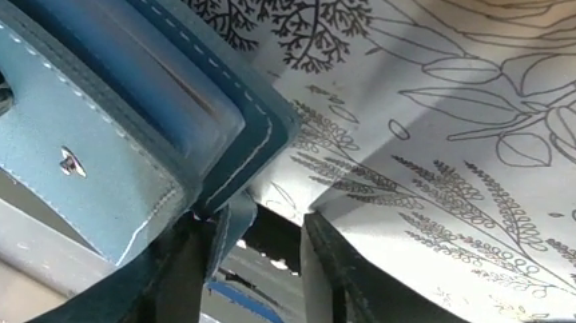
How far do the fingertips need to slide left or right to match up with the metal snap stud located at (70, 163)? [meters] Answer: left by 0.042
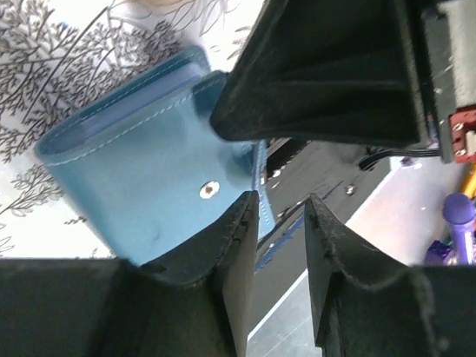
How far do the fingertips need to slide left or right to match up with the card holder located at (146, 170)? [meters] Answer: left by 0.053
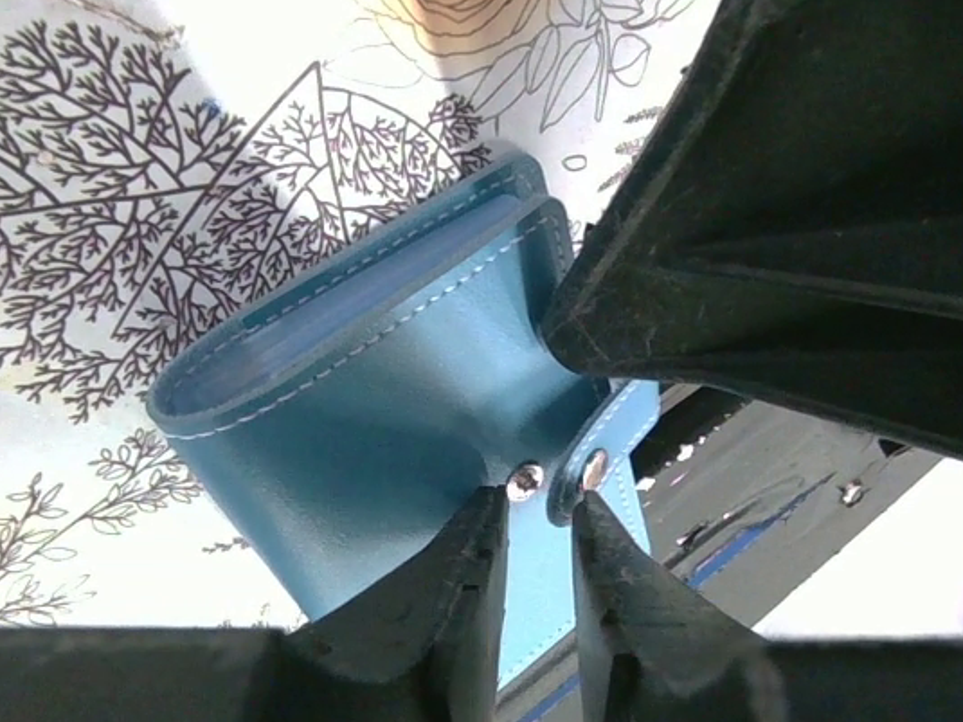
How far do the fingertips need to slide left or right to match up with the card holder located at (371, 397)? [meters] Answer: left by 0.026
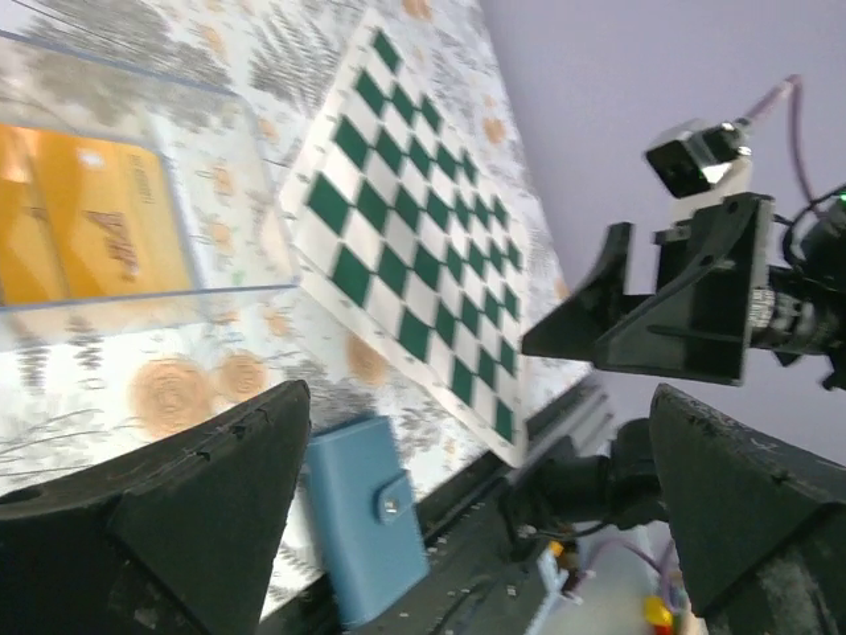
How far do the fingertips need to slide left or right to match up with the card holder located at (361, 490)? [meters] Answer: left by 0.068
